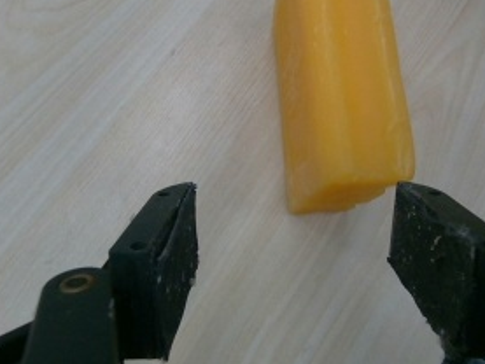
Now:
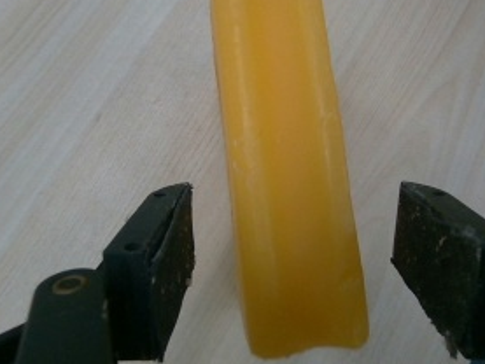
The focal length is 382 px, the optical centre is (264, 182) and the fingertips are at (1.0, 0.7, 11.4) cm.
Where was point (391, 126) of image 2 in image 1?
[412, 79]
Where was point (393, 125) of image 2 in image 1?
[413, 78]
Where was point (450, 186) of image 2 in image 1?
[461, 131]
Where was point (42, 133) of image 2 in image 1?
[126, 61]
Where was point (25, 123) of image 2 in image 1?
[113, 52]
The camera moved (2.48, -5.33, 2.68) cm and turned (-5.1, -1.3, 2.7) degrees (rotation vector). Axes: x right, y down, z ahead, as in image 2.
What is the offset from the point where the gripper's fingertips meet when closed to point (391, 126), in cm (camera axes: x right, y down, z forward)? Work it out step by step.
Match in image 1: (412, 79)
Lens distortion: small
With the camera's turn undone = (412, 79) rotated by (5.1, 1.3, -2.7) degrees = (421, 33)
Shift in y = 33 - 126 = -93 px
Pixels from centre = 33 - 182 = -149 px
Depth = (focal length * move down - pixels from centre * move ahead) / shift = (382 * (-5.33) - (-149) * 2.68) / (-93) = (-2036.06 - (-399.32)) / (-93) = -1636.74 / (-93) = 17.6 cm
Right of the camera = (x - centre x) * depth / focal length = (391 - 264) * 17.6 / 382 = 5.9 cm
Down from the camera = (y - centre y) * depth / focal length = (126 - 182) * 17.6 / 382 = -2.6 cm
Offset = (right, down, depth) - fingertips = (5.9, -2.6, 17.6) - (1.0, 0.7, 11.4) = (4.9, -3.3, 6.2) cm
Between the fingers? no
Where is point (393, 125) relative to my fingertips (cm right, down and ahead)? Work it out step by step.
Match in image 1: (413, 78)
Lens distortion: small
With the camera's turn undone = (413, 78) rotated by (5.1, 1.3, -2.7) degrees = (422, 32)
Shift in y = 32 - 125 = -93 px
Pixels from centre = 32 - 182 = -150 px
Depth = (focal length * move down - pixels from centre * move ahead) / shift = (382 * (-5.33) - (-150) * 2.68) / (-93) = (-2036.06 - (-402)) / (-93) = -1634.06 / (-93) = 17.6 cm
Right of the camera = (x - centre x) * depth / focal length = (393 - 264) * 17.6 / 382 = 5.9 cm
Down from the camera = (y - centre y) * depth / focal length = (125 - 182) * 17.6 / 382 = -2.6 cm
Offset = (right, down, depth) - fingertips = (5.9, -2.6, 17.6) - (1.0, 0.7, 11.4) = (4.9, -3.3, 6.2) cm
Between the fingers? no
